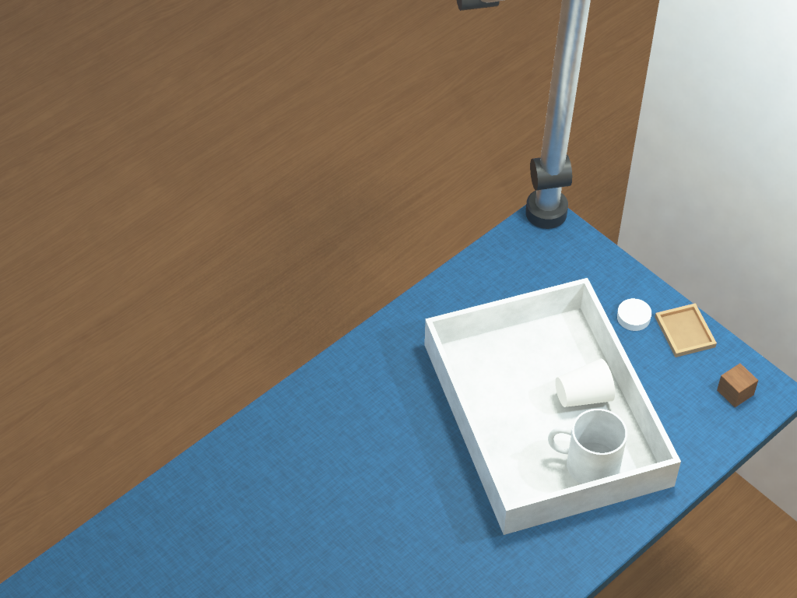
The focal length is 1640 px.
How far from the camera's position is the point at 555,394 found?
2804 mm

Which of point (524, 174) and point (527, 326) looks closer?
point (527, 326)

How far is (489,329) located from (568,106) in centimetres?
41.4

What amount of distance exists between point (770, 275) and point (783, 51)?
532 mm

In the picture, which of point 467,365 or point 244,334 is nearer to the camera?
point 467,365

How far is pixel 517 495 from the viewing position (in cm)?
267.9

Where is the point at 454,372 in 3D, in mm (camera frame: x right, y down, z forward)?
(98, 127, 2831)

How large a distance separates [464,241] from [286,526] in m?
1.566

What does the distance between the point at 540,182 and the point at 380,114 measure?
4.820 ft

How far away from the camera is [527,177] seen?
4.219 metres

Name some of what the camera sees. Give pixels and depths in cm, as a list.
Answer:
- cap (633,314): 289.4 cm
- mug (593,444): 273.6 cm

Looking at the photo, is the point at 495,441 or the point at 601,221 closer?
the point at 495,441

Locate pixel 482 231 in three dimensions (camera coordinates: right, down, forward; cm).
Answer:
(21.0, -16.9, 410.3)

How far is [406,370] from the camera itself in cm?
283.7

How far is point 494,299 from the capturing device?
2.936 meters

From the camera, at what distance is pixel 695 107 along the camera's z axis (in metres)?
3.076

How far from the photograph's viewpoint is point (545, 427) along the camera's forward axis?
2.761 meters

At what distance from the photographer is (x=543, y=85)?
174.32 inches
